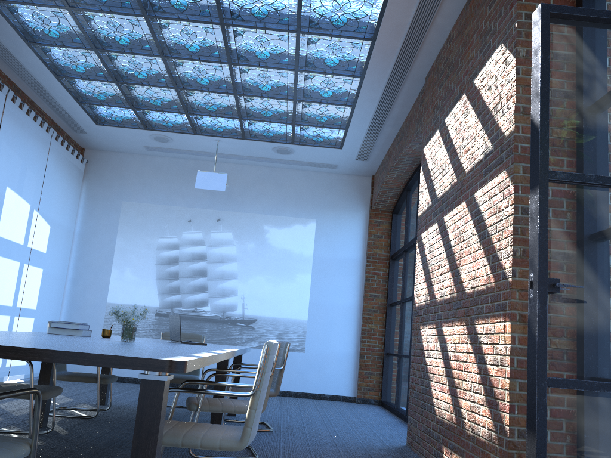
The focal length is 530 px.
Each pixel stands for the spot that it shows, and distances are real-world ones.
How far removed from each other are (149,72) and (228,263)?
3735mm

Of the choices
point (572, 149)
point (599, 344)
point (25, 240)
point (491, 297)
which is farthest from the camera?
point (25, 240)

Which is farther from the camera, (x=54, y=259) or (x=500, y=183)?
(x=54, y=259)

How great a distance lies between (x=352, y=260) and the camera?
937cm

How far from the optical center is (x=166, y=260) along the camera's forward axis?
924 cm

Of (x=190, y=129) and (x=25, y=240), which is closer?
(x=25, y=240)

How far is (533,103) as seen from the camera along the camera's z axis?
2.27 m

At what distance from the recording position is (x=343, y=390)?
29.5ft

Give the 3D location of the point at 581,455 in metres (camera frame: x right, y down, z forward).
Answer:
(1.05, 0.78, 2.01)

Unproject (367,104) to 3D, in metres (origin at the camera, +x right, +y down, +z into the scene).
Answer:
(0.80, -1.87, 6.80)

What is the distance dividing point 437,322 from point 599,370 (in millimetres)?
2587

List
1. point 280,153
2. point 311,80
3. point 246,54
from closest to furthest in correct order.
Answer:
1. point 246,54
2. point 311,80
3. point 280,153

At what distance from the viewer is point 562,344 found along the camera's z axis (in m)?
2.08

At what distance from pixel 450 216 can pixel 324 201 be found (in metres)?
5.10

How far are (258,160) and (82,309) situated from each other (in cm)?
396

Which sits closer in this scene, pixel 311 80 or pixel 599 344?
pixel 599 344

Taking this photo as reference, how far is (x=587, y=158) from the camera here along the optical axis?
2.21 m

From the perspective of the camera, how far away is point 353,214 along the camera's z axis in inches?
375

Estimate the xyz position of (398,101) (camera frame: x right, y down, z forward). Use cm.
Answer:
(117, -186, 664)

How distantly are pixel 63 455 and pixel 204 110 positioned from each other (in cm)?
508

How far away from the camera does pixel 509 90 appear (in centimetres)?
348

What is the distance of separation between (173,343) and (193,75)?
10.9ft

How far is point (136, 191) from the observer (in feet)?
30.9
